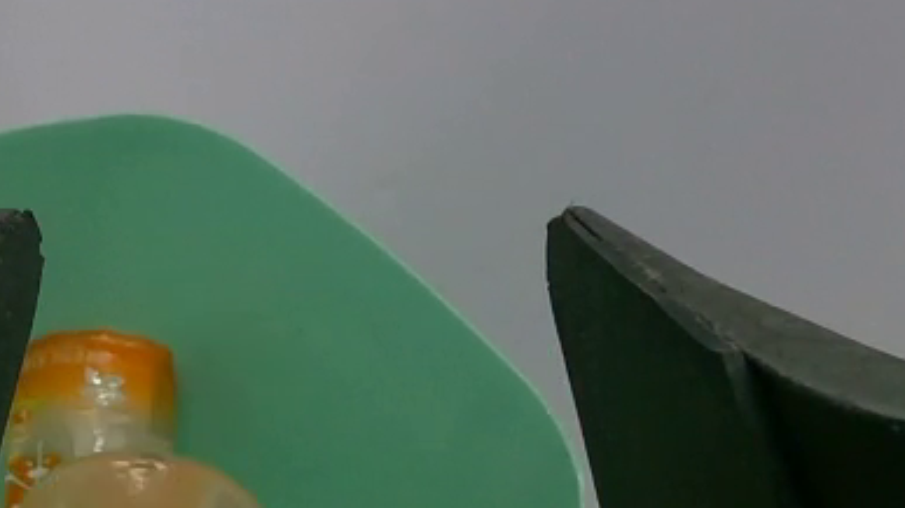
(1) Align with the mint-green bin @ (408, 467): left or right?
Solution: right
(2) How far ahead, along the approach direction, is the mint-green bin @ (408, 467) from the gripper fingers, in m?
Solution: 0.025 metres
